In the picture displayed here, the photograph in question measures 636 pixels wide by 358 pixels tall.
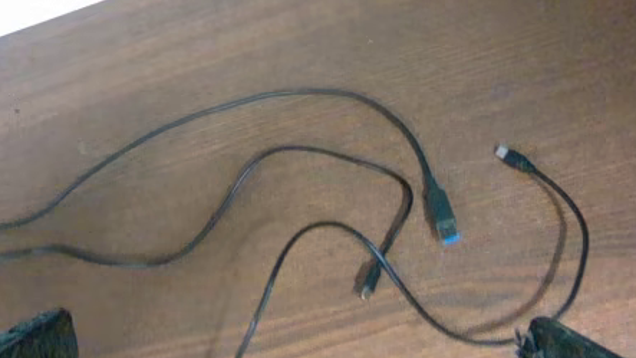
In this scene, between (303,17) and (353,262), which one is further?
(303,17)

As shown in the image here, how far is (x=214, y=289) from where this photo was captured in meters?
0.337

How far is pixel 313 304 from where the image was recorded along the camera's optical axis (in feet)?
1.051

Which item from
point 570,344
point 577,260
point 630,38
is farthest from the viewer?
point 630,38

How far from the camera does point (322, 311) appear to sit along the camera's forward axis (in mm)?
318

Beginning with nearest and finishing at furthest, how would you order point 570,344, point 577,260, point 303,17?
point 570,344 → point 577,260 → point 303,17

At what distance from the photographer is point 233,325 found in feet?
1.061

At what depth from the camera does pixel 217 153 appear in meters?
0.389

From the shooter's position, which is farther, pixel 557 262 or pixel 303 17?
pixel 303 17

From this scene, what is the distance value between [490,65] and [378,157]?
0.400ft

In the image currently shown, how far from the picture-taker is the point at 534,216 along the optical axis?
1.052 feet

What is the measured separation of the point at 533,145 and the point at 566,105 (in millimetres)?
44

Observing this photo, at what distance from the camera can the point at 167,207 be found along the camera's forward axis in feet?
1.230

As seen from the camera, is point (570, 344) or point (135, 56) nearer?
point (570, 344)

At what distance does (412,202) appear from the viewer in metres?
0.338

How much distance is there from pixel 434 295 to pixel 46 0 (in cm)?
49.8

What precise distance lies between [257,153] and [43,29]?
0.321 m

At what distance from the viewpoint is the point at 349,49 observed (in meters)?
0.414

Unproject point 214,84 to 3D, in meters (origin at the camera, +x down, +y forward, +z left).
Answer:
(-0.087, 0.425, 0.095)

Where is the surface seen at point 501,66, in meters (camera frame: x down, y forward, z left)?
(-0.091, 0.378, -0.148)

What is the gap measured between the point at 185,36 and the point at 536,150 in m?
0.336

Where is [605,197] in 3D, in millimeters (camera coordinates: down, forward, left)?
(12, 318, -193)

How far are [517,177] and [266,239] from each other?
186mm
